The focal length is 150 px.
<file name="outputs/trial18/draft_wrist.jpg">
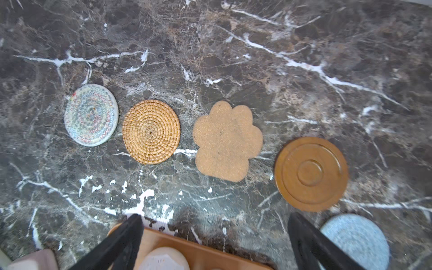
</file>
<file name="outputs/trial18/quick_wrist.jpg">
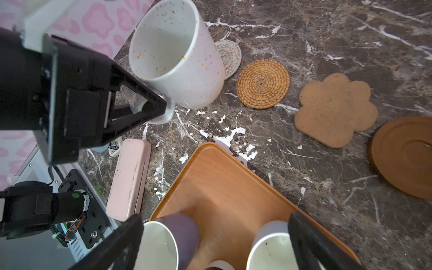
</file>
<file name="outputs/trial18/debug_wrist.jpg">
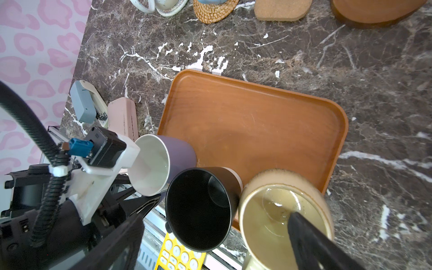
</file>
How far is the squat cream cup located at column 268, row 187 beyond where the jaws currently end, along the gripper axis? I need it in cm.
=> roughly 5.5 cm
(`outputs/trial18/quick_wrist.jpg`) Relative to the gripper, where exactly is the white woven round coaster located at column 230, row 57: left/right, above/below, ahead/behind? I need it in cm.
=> 4.0 cm to the right, then 8.0 cm up, then 32.8 cm forward
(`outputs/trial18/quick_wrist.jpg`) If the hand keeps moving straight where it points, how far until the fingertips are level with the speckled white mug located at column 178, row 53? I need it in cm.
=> roughly 18.6 cm
